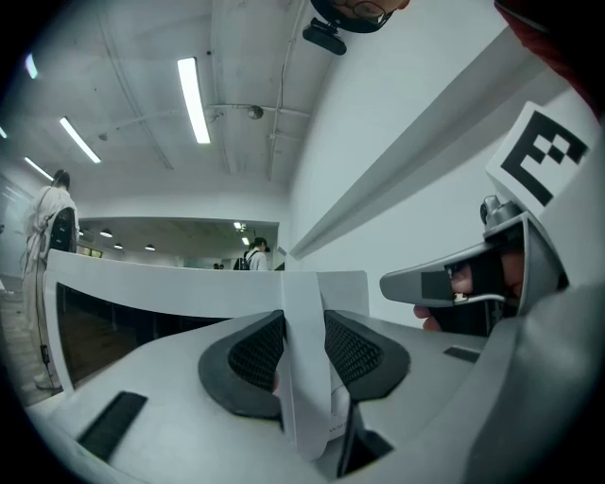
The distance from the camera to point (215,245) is 15.4 ft.
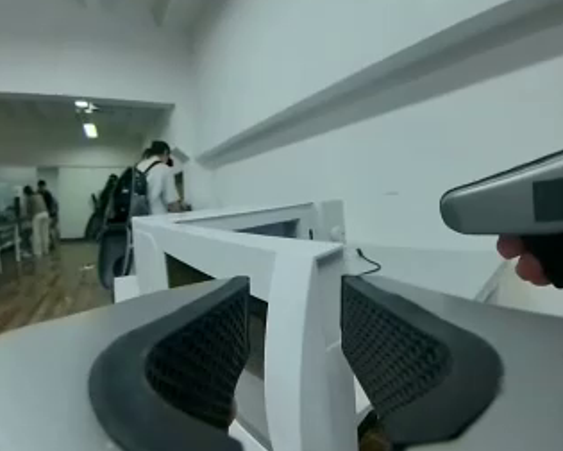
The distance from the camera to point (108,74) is 7.4 ft.
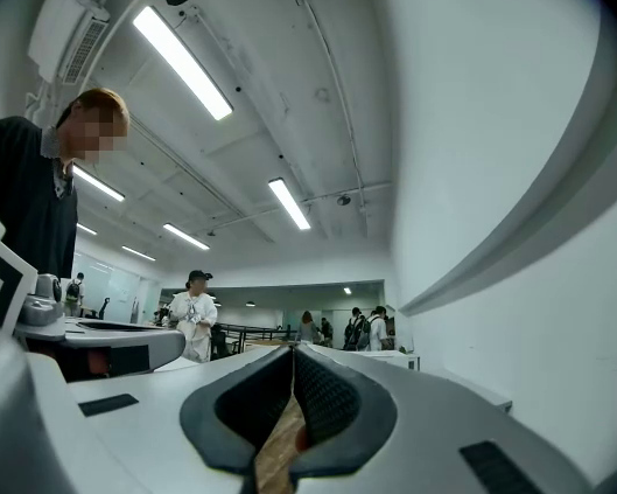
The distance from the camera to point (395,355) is 2.8 ft.
